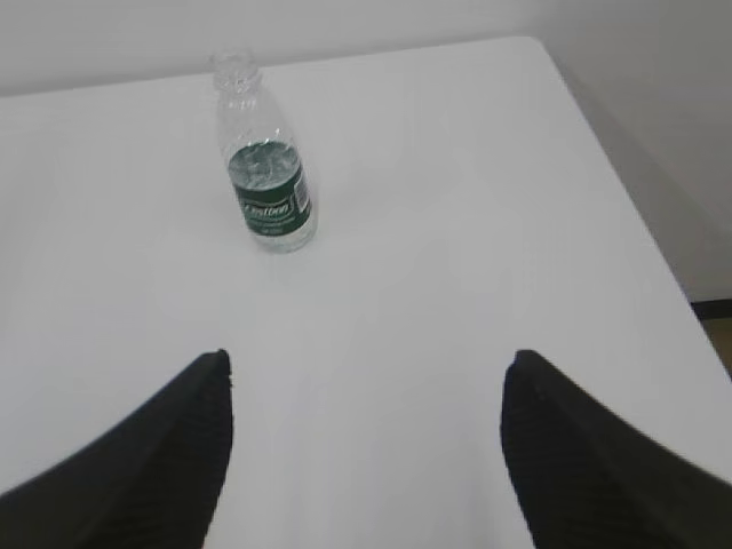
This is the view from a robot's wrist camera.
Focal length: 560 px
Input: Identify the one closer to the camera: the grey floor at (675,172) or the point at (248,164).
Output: the point at (248,164)
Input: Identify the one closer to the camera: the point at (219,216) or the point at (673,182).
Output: the point at (219,216)
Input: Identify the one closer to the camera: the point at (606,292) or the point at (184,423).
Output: the point at (184,423)
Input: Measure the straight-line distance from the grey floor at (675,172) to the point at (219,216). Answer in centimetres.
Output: 76.9 centimetres
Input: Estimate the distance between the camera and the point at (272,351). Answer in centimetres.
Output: 41.9 centimetres
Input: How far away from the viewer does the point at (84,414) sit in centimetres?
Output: 39.3 centimetres
